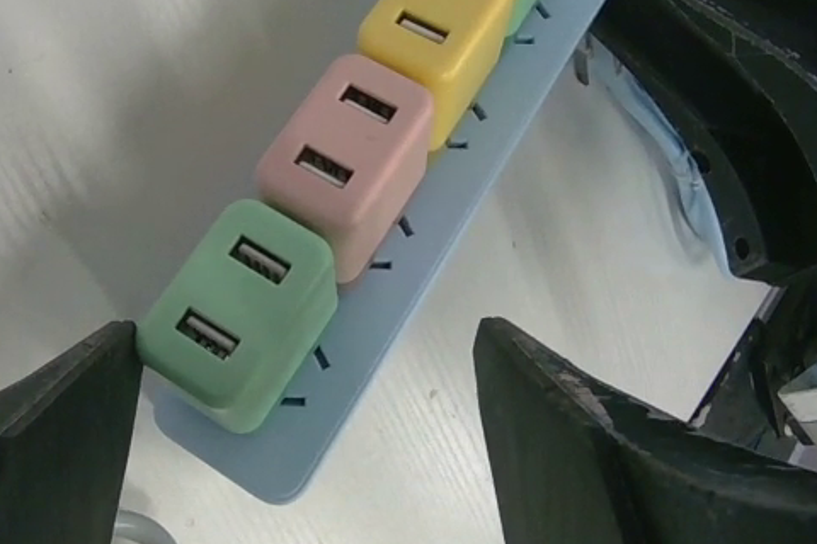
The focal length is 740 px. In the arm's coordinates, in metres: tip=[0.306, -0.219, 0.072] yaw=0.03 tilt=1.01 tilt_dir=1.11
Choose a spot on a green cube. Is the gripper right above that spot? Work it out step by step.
Green cube: at (227, 337)
Where the gripper would land: (307, 330)
Error right in the picture ~ -0.018 m
Error up in the picture ~ 0.001 m
Picture right, in the arm's axes = (cos(yaw), sin(yaw)) = (cos(0.03), sin(0.03)) = (1.000, 0.030)
Picture up, in the arm's axes = (-sin(yaw), cos(yaw)) = (-0.030, 1.000)
Move = error right * picture right + error up * picture up = -0.018 * (1.000, 0.030) + 0.001 * (-0.030, 1.000) = (-0.018, 0.000) m
New position = tip + move = (0.306, -0.219) + (-0.018, 0.000) = (0.288, -0.219) m
Distance to move = sqrt((-0.018)**2 + 0.000**2) = 0.018 m
Lined up (within 0.02 m)? 0.018 < 0.02, so yes
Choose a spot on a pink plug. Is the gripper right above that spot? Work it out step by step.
Pink plug: at (342, 164)
Where the gripper would land: (307, 330)
Error right in the picture ~ 0.008 m
Error up in the picture ~ 0.034 m
Picture right, in the arm's axes = (cos(yaw), sin(yaw)) = (cos(0.03), sin(0.03)) = (1.000, 0.030)
Picture up, in the arm's axes = (-sin(yaw), cos(yaw)) = (-0.030, 1.000)
Move = error right * picture right + error up * picture up = 0.008 * (1.000, 0.030) + 0.034 * (-0.030, 1.000) = (0.007, 0.034) m
New position = tip + move = (0.306, -0.219) + (0.007, 0.034) = (0.313, -0.185) m
Distance to move = sqrt(0.007**2 + 0.034**2) = 0.035 m
Lined up (within 0.02 m)? 0.035 >= 0.02, so no
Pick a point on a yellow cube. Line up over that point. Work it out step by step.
Yellow cube: at (438, 22)
Where the gripper would land: (307, 330)
Error right in the picture ~ 0.035 m
Error up in the picture ~ 0.066 m
Picture right, in the arm's axes = (cos(yaw), sin(yaw)) = (cos(0.03), sin(0.03)) = (1.000, 0.030)
Picture up, in the arm's axes = (-sin(yaw), cos(yaw)) = (-0.030, 1.000)
Move = error right * picture right + error up * picture up = 0.035 * (1.000, 0.030) + 0.066 * (-0.030, 1.000) = (0.033, 0.067) m
New position = tip + move = (0.306, -0.219) + (0.033, 0.067) = (0.339, -0.152) m
Distance to move = sqrt(0.033**2 + 0.067**2) = 0.075 m
Lined up before the move (within 0.02 m)? 0.075 >= 0.02, so no
